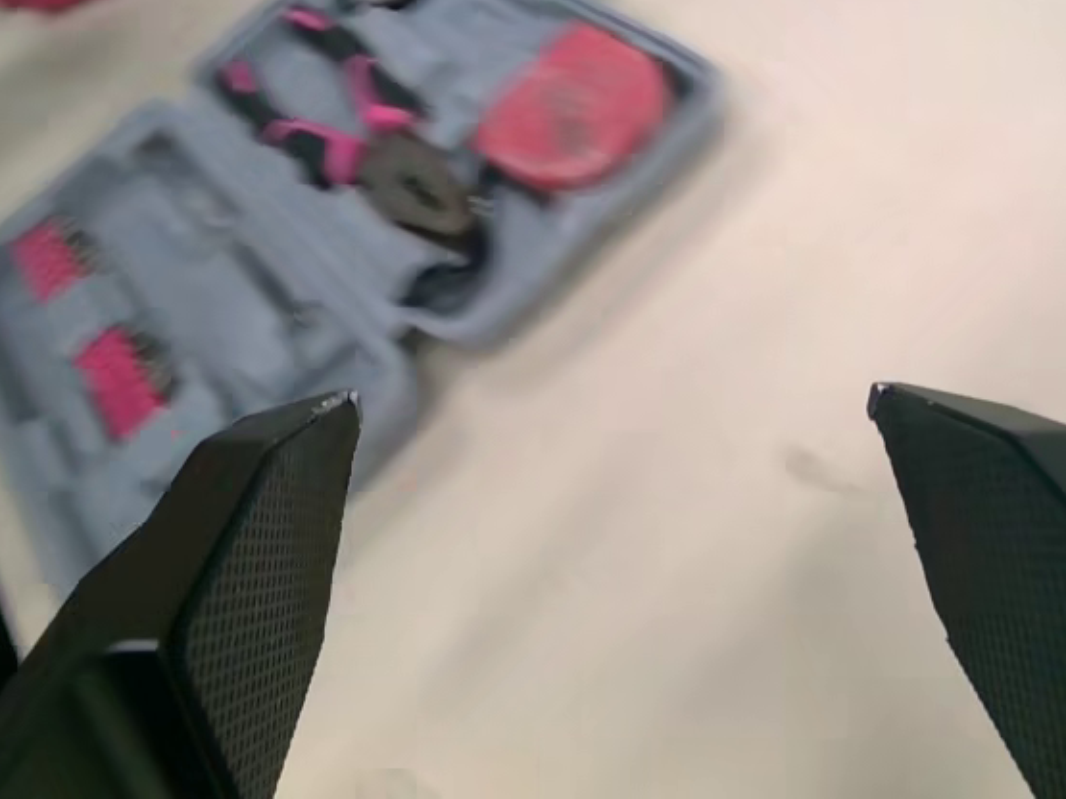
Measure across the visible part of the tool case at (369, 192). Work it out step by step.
Real span: about 24.9 cm
Endpoints: (17, 495), (593, 1)
Span in the image = sqrt((593 - 17)^2 + (495 - 1)^2) = 759 px
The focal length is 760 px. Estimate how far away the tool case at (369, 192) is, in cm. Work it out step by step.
Depth = focal length * real span / span in the image = 760 * 24.9 / 759 = 24.9 cm
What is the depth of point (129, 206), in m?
0.295
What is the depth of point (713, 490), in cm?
18.9
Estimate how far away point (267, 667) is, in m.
0.069
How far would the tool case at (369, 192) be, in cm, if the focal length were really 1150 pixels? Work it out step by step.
Depth = focal length * real span / span in the image = 1150 * 24.9 / 759 = 37.7 cm
